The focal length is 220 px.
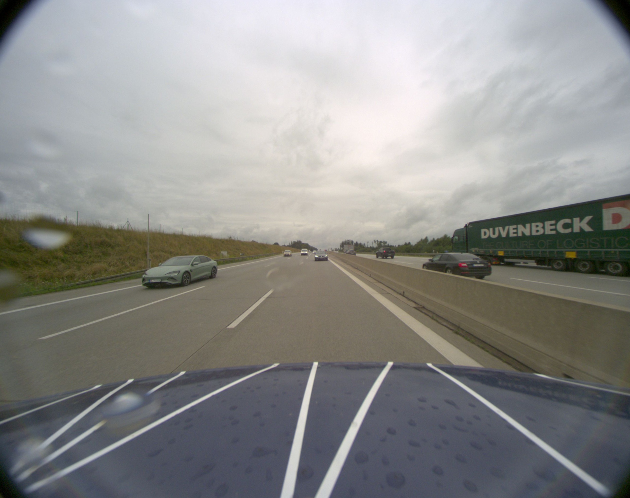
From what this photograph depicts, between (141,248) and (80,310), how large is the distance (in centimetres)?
1852

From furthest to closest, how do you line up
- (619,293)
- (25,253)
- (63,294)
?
(25,253), (63,294), (619,293)

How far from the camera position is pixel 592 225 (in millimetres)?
12059

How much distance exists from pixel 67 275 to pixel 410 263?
2798 cm

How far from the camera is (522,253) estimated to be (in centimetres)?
1622

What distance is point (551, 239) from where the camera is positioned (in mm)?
14282

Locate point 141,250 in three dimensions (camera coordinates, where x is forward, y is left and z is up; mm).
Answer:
(22114, 17455, 138)

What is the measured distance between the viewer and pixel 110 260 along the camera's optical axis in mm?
17753

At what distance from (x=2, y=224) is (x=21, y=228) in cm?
78

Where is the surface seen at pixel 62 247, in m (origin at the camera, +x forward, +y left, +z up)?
(15.97, 18.32, 0.30)

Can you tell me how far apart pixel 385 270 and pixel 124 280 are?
16.0 meters

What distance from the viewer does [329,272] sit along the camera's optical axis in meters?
15.1

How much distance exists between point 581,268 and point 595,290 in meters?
5.79

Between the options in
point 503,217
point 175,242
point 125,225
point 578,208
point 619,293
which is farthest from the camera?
point 175,242

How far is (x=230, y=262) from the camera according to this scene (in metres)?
31.4

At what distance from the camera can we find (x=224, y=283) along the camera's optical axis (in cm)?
1199

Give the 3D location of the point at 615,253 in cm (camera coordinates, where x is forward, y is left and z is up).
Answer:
(1117, -1509, -8)

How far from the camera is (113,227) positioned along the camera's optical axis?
22.6 m

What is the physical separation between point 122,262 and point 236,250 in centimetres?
2943

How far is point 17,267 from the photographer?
12.7 metres

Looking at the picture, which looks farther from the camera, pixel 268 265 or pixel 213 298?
pixel 268 265

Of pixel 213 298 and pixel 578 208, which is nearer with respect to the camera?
pixel 213 298

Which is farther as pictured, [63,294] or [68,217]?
[68,217]
